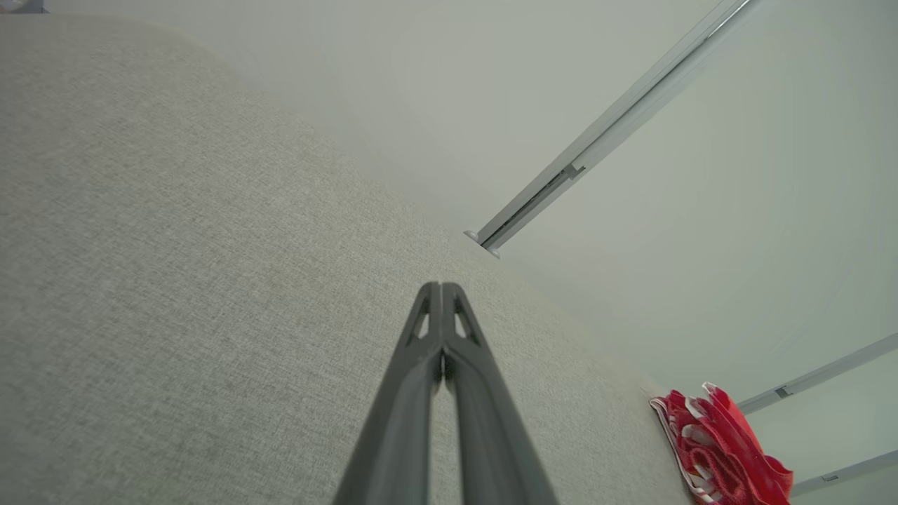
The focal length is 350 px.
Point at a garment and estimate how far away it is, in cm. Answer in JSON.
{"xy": [723, 452], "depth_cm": 38.3}
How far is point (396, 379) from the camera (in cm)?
6.9
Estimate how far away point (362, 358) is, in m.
0.211
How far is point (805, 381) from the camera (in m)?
0.981
